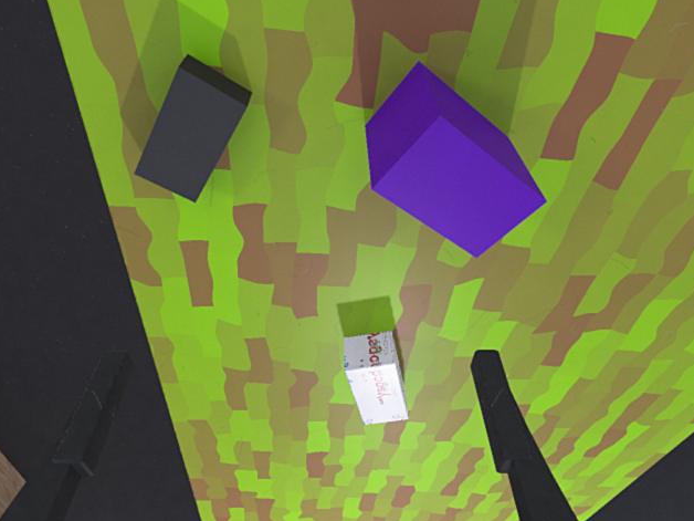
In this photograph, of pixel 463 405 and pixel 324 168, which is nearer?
pixel 324 168

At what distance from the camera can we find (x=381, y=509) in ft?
1.942

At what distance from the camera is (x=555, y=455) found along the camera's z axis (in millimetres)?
498

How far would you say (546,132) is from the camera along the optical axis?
243mm

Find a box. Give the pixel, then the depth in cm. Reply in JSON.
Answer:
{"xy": [375, 377], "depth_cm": 33.9}

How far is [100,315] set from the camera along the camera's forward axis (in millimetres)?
1510

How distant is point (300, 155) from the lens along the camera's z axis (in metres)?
0.250

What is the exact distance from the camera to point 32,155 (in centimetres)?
111.7

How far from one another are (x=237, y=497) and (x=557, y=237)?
0.483m

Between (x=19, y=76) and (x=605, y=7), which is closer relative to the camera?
(x=605, y=7)

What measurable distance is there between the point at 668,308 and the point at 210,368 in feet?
1.176

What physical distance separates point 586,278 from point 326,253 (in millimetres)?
181

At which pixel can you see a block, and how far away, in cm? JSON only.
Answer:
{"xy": [448, 164], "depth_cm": 18.7}

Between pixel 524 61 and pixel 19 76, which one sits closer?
pixel 524 61

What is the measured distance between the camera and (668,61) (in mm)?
220

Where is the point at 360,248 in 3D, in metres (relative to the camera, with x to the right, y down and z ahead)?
(0.009, -0.008, 0.295)

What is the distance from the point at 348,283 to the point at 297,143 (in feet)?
0.361

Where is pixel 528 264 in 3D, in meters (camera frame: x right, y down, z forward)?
(0.122, 0.003, 0.308)

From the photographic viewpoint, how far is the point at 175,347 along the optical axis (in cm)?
36.0
